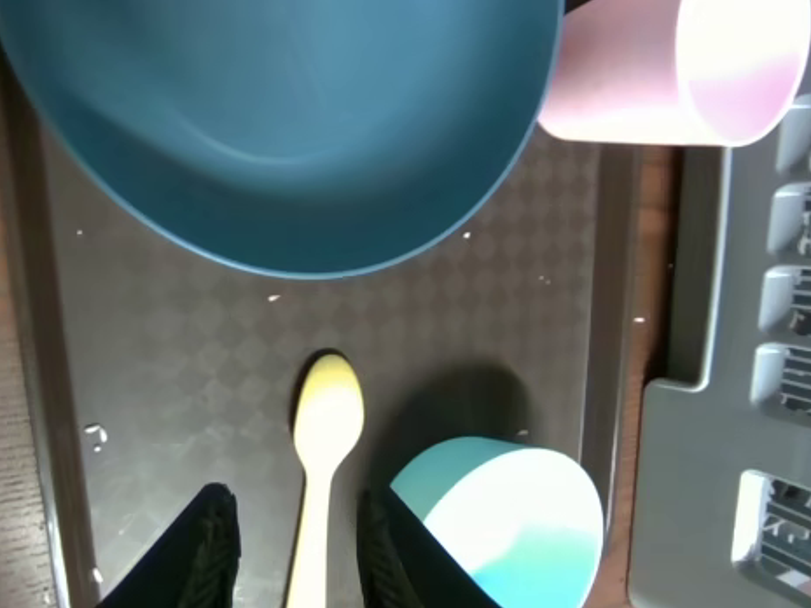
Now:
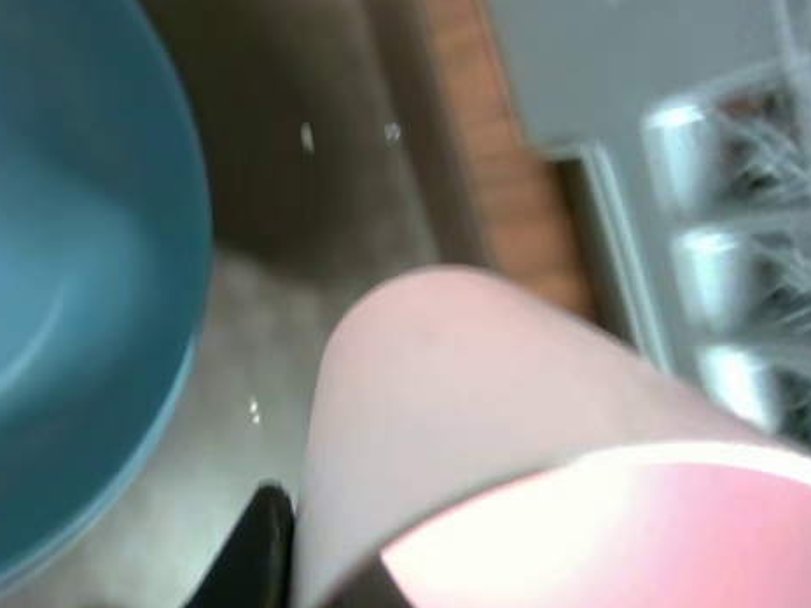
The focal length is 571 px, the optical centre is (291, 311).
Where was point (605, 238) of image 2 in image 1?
[715, 185]
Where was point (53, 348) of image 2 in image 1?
[361, 142]
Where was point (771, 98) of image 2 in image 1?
out of view
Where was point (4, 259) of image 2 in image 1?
[350, 62]
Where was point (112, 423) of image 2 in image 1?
[428, 198]
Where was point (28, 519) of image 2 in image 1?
[373, 243]
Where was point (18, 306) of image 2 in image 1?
[348, 101]
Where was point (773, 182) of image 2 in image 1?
out of view
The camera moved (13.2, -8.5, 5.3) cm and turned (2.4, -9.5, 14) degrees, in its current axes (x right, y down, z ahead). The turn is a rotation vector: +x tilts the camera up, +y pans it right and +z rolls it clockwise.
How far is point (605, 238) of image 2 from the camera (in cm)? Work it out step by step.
Same point in image 1: (715, 185)
Lens distortion: small
Corrected for the turn = (715, 185) rotated by (-2.4, 9.5, -14) degrees = (826, 69)
Disparity in x = 826 - 605 = 221 px
Pixels from centre = 826 - 291 = 535 px
Depth = (focal length * move right - pixels from centre * move ahead) / disparity = (571 * 13.2 - 535 * 5.3) / 221 = (7537.2 - 2835.5) / 221 = 4701.7 / 221 = 21.3 cm
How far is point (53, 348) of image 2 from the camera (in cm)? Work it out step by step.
Same point in image 1: (361, 142)
Lens distortion: small
Corrected for the turn = (361, 142) rotated by (-2.4, 9.5, -14) degrees = (416, 139)
Disparity in x = 416 - 53 = 363 px
Pixels from centre = 416 - 291 = 125 px
Depth = (focal length * move right - pixels from centre * move ahead) / disparity = (571 * 13.2 - 125 * 5.3) / 363 = (7537.2 - 662.5) / 363 = 6874.7 / 363 = 18.9 cm
